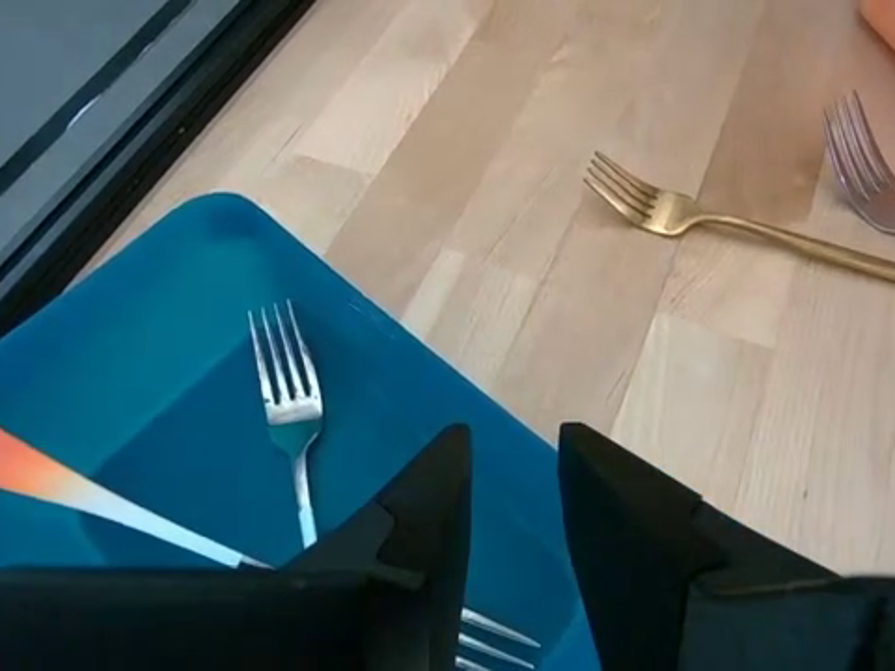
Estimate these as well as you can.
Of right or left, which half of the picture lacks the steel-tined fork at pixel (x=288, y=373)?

Right

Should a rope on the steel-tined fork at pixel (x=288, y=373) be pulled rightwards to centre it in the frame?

Yes

